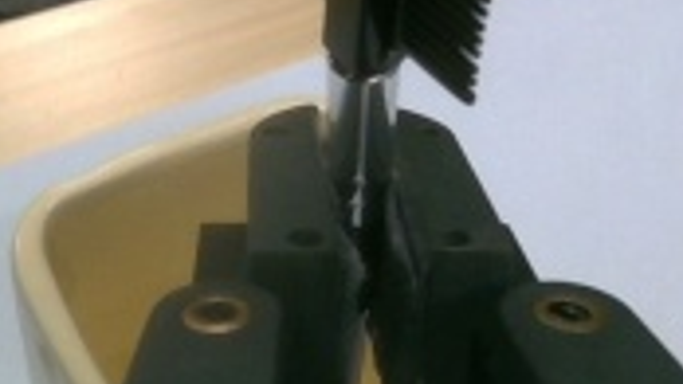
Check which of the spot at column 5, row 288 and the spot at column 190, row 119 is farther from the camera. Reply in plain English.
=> Seen from the camera, of the spot at column 5, row 288 and the spot at column 190, row 119 the further one is the spot at column 190, row 119.
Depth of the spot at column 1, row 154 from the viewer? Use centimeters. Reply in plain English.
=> From the viewpoint of this photo, the spot at column 1, row 154 is 32.4 centimeters away.
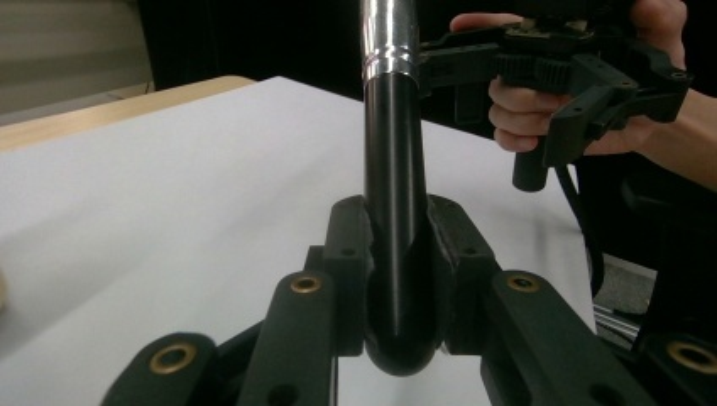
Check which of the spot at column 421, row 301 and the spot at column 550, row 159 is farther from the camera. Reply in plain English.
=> Seen from the camera, of the spot at column 421, row 301 and the spot at column 550, row 159 the further one is the spot at column 550, row 159.
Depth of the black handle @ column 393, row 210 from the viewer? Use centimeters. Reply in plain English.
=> From the viewpoint of this photo, the black handle @ column 393, row 210 is 8.5 centimeters away.
